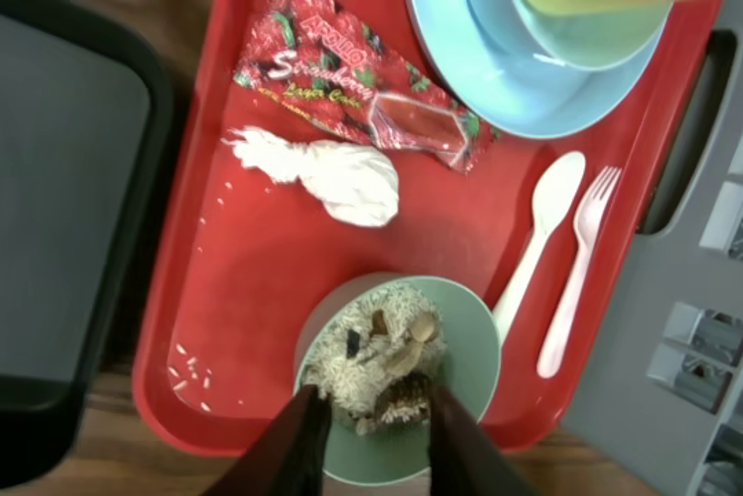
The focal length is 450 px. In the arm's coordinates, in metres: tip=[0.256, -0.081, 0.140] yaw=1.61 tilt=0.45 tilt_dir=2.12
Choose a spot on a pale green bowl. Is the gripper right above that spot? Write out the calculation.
Pale green bowl: at (376, 459)
Spot straight below the gripper: (263, 248)
Gap right in the image ≈ 0.052 m
Gap up in the image ≈ -0.122 m
Image right, in the arm's axes = (cos(yaw), sin(yaw)) = (cos(1.61), sin(1.61)) = (-0.039, 0.999)
Image up, in the arm's axes = (-sin(yaw), cos(yaw)) = (-0.999, -0.039)
Move = gap right × image right + gap up × image up = 0.052 × (-0.039, 0.999) + (-0.122) × (-0.999, -0.039) = (0.120, 0.057) m
Target = tip + move = (0.256, -0.081) + (0.120, 0.057) = (0.376, -0.024) m
Length of the move = √(0.120² + 0.057²) = 0.133 m
Lined up (within 0.02 m)? 0.133 ≥ 0.02, so no
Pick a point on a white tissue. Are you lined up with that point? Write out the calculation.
White tissue: at (346, 172)
Spot straight below the gripper: (263, 248)
Gap right in the image ≈ 0.036 m
Gap up in the image ≈ 0.040 m
Image right, in the arm's axes = (cos(yaw), sin(yaw)) = (cos(1.61), sin(1.61)) = (-0.039, 0.999)
Image up, in the arm's axes = (-sin(yaw), cos(yaw)) = (-0.999, -0.039)
Move = gap right × image right + gap up × image up = 0.036 × (-0.039, 0.999) + 0.040 × (-0.999, -0.039) = (-0.041, 0.034) m
Target = tip + move = (0.256, -0.081) + (-0.041, 0.034) = (0.215, -0.047) m
Length of the move = √((-0.041)² + 0.034²) = 0.053 m
Lined up (within 0.02 m)? 0.053 ≥ 0.02, so no
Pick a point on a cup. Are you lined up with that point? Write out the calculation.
Cup: at (590, 42)
Spot straight below the gripper: (263, 248)
Gap right in the image ≈ 0.171 m
Gap up in the image ≈ 0.107 m
Image right, in the arm's axes = (cos(yaw), sin(yaw)) = (cos(1.61), sin(1.61)) = (-0.039, 0.999)
Image up, in the arm's axes = (-sin(yaw), cos(yaw)) = (-0.999, -0.039)
Move = gap right × image right + gap up × image up = 0.171 × (-0.039, 0.999) + 0.107 × (-0.999, -0.039) = (-0.114, 0.167) m
Target = tip + move = (0.256, -0.081) + (-0.114, 0.167) = (0.142, 0.086) m
Length of the move = √((-0.114)² + 0.167²) = 0.202 m
Lined up (within 0.02 m)? 0.202 ≥ 0.02, so no
